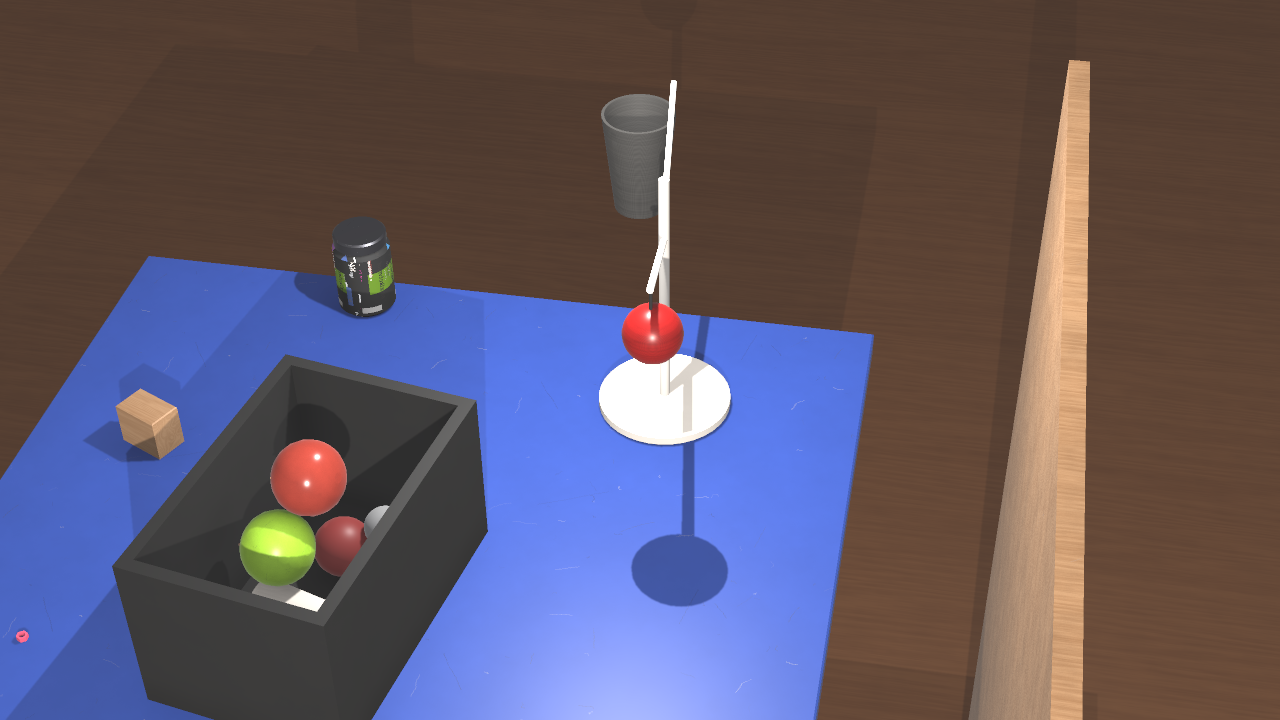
For pixel (1260, 78) versus the cup @ (636, 151), the deeper object is pixel (1260, 78).
From the lens, the ball @ (652, 333) is about 1.68 m away.
The jar @ (363, 266) appears at a camera distance of 2.06 m.
Seen from the camera, the block @ (150, 423) lies at a depth of 1.90 m.
The distance separating the ball @ (652, 333) and the jar @ (363, 266) is roughly 0.50 m.
The direct distance between the block @ (150, 423) and pixel (985, 1) works out to 3.11 m.
From where the picture was taken, pixel (125, 421) is about 1.93 m away.
